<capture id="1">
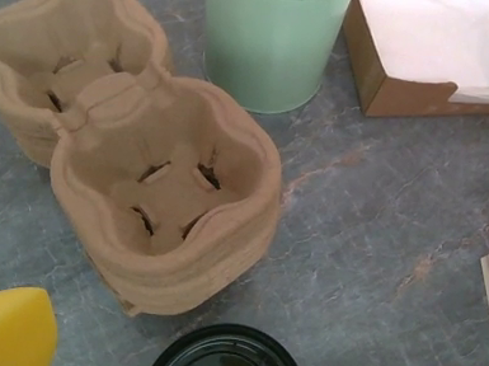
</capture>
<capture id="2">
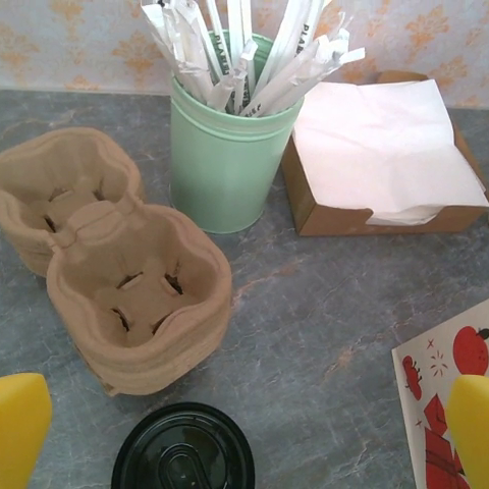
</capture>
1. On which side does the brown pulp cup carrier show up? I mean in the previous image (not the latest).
Left
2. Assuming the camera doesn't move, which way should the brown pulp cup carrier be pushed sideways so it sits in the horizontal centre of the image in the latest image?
Right
